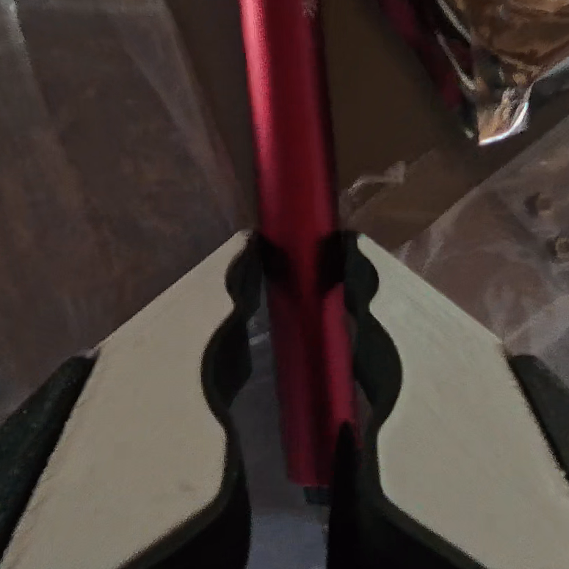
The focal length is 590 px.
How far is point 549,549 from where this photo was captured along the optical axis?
0.064m

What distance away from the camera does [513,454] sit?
76 millimetres

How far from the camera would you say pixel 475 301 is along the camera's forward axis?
0.151 meters

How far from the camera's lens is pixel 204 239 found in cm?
15.8

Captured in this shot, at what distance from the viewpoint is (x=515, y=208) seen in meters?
0.150
